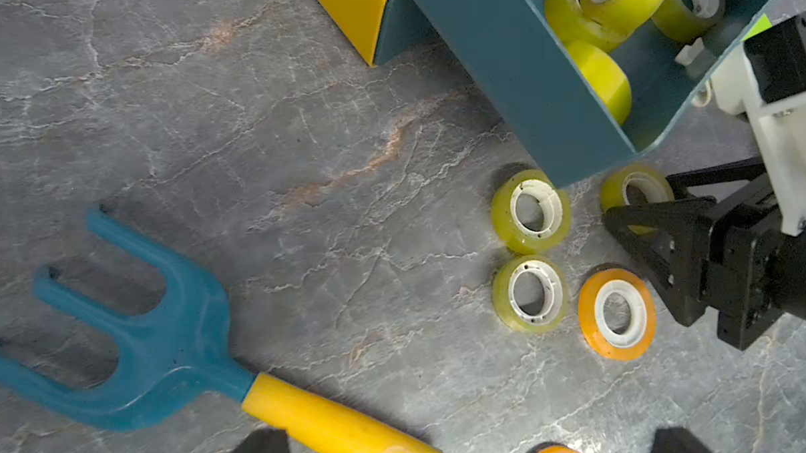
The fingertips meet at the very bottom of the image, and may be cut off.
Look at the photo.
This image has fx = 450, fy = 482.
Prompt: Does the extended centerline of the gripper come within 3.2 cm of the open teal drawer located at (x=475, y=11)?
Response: no

